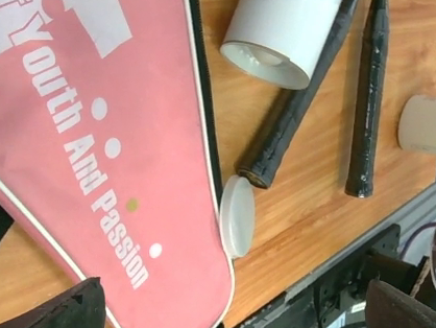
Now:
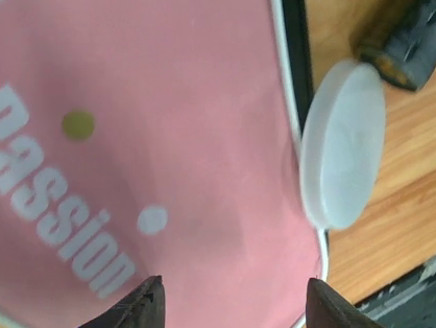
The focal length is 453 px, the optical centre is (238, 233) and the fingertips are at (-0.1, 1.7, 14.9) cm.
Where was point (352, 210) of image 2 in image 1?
[244, 248]
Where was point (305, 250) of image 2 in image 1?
[224, 269]
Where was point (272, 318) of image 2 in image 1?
[209, 311]
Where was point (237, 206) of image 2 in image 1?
[191, 244]
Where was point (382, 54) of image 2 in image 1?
[250, 172]
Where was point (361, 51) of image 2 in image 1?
[240, 171]
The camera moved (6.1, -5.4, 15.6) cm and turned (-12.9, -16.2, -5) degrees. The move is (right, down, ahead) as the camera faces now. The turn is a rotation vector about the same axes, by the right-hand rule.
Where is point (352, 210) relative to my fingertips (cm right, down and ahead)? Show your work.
Same point in image 1: (244, 248)
Lens distortion: small
Corrected for the turn = (244, 248) rotated by (12.9, 16.2, 5) degrees = (381, 149)
Disparity in y = 149 − 210 = -61 px
Pixels from centre = 149 − 233 = -84 px
Depth = (focal length × move down − pixels from centre × move ahead) / disparity = (453 × (-5.4) − (-84) × 15.6) / (-61) = (-2446.2 − (-1310.4)) / (-61) = -1135.8 / (-61) = 18.6 cm
Right of the camera = (x − centre x) × depth / focal length = (352 − 238) × 18.6 / 453 = 4.7 cm
Down from the camera = (y − centre y) × depth / focal length = (210 − 233) × 18.6 / 453 = -0.9 cm
Offset = (right, down, depth) − fingertips = (4.7, -0.9, 18.6) − (-0.1, 1.7, 14.9) = (4.8, -2.6, 3.7) cm
Between the fingers? no
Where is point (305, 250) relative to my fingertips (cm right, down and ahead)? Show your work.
Same point in image 1: (224, 269)
Lens distortion: small
Corrected for the turn = (224, 269) rotated by (12.9, 16.2, 5) degrees = (357, 170)
Disparity in y = 170 − 250 = -80 px
Pixels from centre = 170 − 233 = -63 px
Depth = (focal length × move down − pixels from centre × move ahead) / disparity = (453 × (-5.4) − (-63) × 15.6) / (-80) = (-2446.2 − (-982.8)) / (-80) = -1463.4 / (-80) = 18.3 cm
Right of the camera = (x − centre x) × depth / focal length = (305 − 238) × 18.3 / 453 = 2.7 cm
Down from the camera = (y − centre y) × depth / focal length = (250 − 233) × 18.3 / 453 = 0.7 cm
Offset = (right, down, depth) − fingertips = (2.7, 0.7, 18.3) − (-0.1, 1.7, 14.9) = (2.8, -1.0, 3.4) cm
Between the fingers? no
